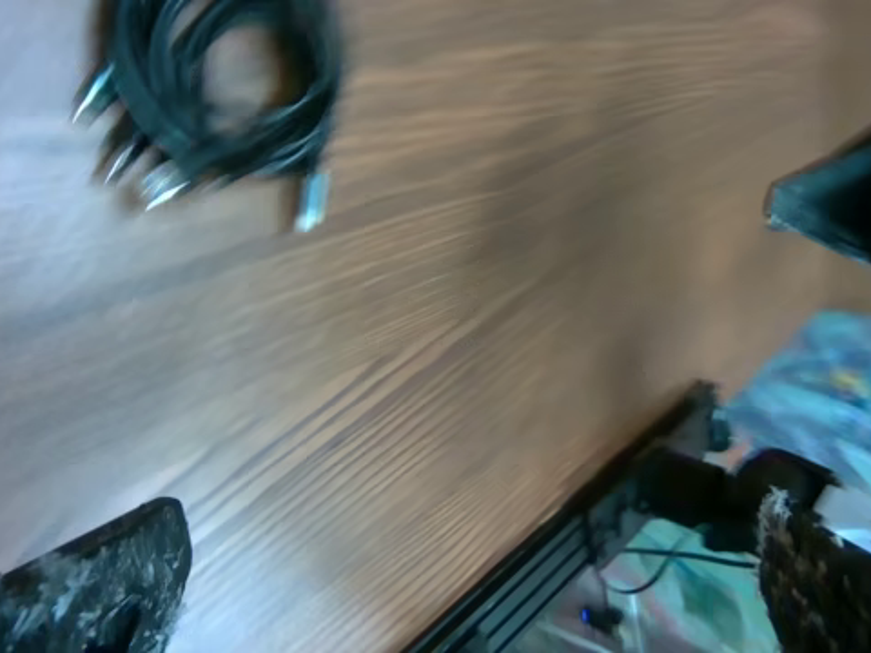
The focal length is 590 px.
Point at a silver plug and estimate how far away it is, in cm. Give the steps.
Location: (100, 93)
Edge pixels: (71, 120), (111, 80)
Size in pixels = √((111 − 71)² + (120 − 80)²) = 57 px
Physical size ≈ 2.4 cm
Distance = focal length × physical size / size in pixels = 590 × 2.4 / 57 = 24.8 cm
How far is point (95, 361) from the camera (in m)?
0.261
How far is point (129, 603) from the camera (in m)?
0.081
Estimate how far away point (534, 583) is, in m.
0.468
